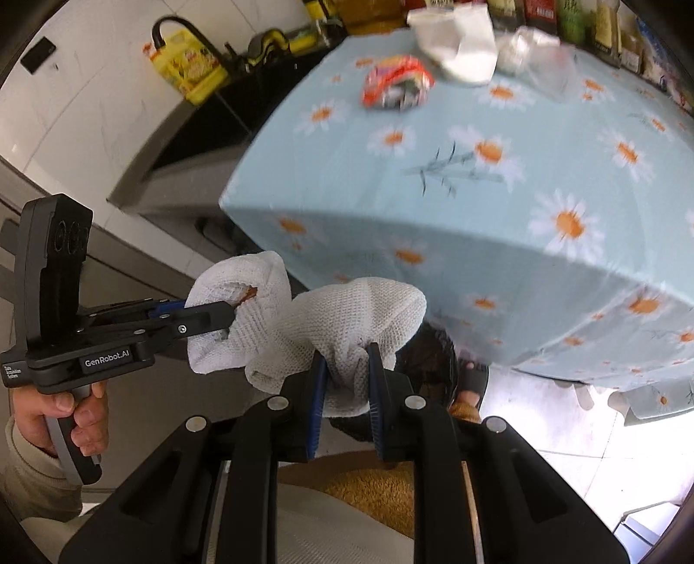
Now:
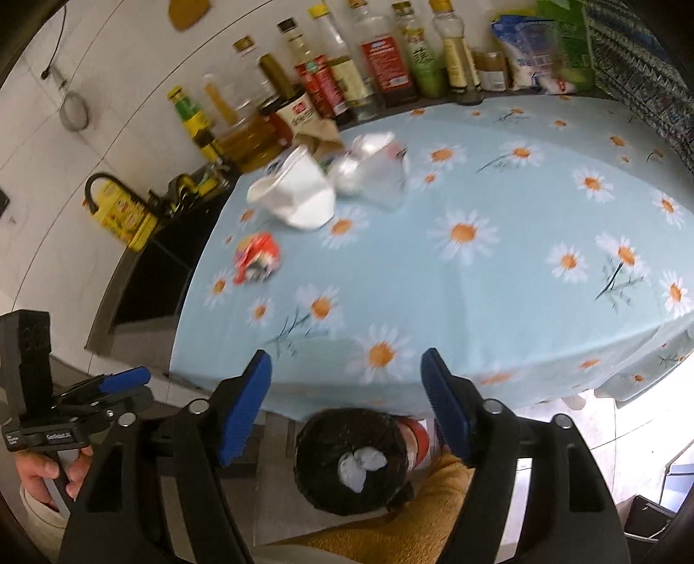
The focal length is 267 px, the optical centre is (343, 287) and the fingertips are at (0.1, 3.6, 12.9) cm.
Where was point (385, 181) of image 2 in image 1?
[552, 74]
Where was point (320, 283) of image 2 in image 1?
[485, 129]
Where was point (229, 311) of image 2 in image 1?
[337, 138]
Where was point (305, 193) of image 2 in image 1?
[473, 44]
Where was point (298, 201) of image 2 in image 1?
[463, 48]
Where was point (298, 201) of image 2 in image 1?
[462, 49]
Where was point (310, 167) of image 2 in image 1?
[486, 24]
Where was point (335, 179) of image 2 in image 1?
[500, 50]
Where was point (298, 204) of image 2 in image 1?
[461, 51]
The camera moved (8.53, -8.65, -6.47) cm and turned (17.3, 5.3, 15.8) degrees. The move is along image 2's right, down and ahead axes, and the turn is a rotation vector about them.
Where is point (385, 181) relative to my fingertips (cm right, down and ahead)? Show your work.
In image 1: (552, 74)
Lens distortion: too large to triangulate
Estimated depth ≈ 27.3 cm
Right of the camera ≈ 4.5 cm
Down from the camera ≈ -11.7 cm
From the fingertips = (right, down, depth) - fingertips = (4.5, -11.7, 27.3) - (0.1, 3.6, 12.9) = (4.4, -15.3, 14.4) cm
Between the fingers? no
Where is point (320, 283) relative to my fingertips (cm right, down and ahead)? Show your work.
In image 1: (485, 129)
Lens distortion: too large to triangulate
Estimated depth ≈ 26.3 cm
Right of the camera = (x - centre x) · depth / focal length = (320 - 343) · 26.3 / 267 = -2.3 cm
Down from the camera = (y - centre y) · depth / focal length = (283 - 287) · 26.3 / 267 = -0.4 cm
From the fingertips = (right, down, depth) - fingertips = (-2.3, -0.4, 26.3) - (0.1, 3.6, 12.9) = (-2.4, -4.0, 13.4) cm
Between the fingers? no
